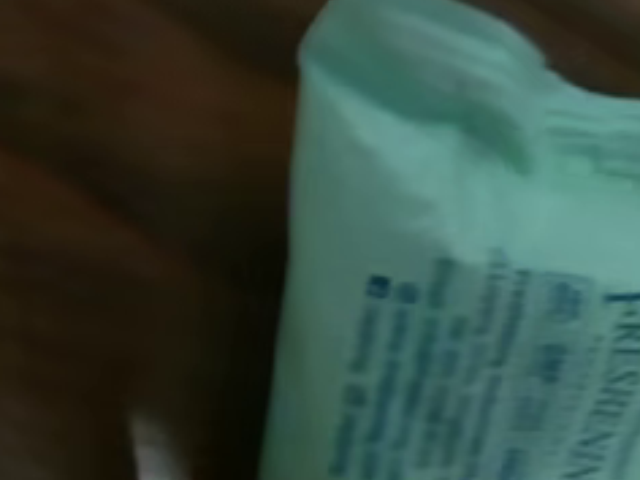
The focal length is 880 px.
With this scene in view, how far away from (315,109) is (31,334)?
0.035m

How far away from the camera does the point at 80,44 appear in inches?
3.06

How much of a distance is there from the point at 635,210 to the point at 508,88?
0.60 inches

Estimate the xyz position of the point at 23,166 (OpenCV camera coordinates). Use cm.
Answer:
(-2.8, -0.7, 7.9)

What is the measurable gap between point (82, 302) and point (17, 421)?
0.56 inches

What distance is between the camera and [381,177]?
74 mm

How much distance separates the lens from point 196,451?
3.63 inches

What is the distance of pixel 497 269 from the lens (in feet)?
0.249

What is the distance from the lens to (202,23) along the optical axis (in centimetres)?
8.1

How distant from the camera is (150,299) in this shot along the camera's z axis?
8.6 centimetres

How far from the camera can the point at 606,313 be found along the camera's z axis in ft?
0.261

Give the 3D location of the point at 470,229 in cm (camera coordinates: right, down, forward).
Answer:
(1.2, -0.1, 7.5)

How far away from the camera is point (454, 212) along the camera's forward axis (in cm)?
7.5

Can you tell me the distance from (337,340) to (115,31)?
0.034 m

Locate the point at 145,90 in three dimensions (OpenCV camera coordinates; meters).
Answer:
(-0.016, -0.014, 0.081)

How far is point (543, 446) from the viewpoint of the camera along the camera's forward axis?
7.9cm
